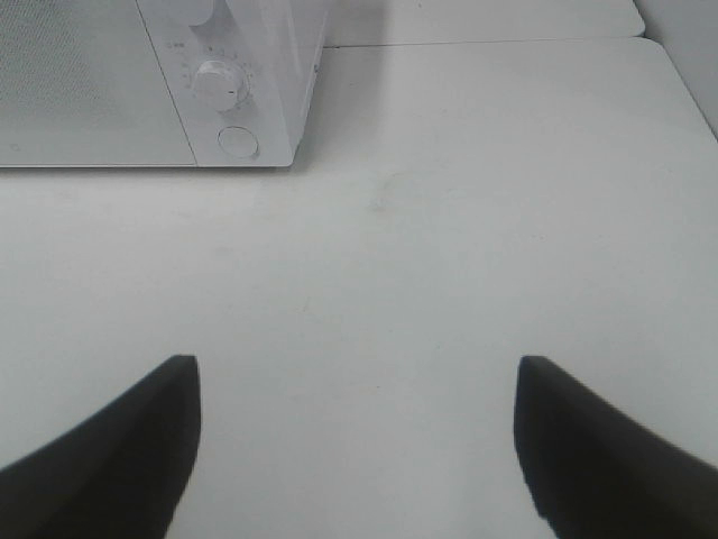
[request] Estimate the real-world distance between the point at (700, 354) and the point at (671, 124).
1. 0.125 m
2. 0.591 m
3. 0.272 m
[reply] 3. 0.272 m
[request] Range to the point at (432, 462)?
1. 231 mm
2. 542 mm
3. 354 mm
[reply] 3. 354 mm
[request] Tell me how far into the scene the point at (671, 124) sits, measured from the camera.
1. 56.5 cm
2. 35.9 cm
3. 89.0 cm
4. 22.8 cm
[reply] 1. 56.5 cm
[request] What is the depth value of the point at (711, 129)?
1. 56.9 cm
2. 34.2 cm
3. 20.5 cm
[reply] 1. 56.9 cm
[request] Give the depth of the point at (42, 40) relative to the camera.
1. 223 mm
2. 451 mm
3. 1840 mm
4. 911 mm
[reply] 2. 451 mm
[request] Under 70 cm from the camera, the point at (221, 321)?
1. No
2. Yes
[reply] 2. Yes
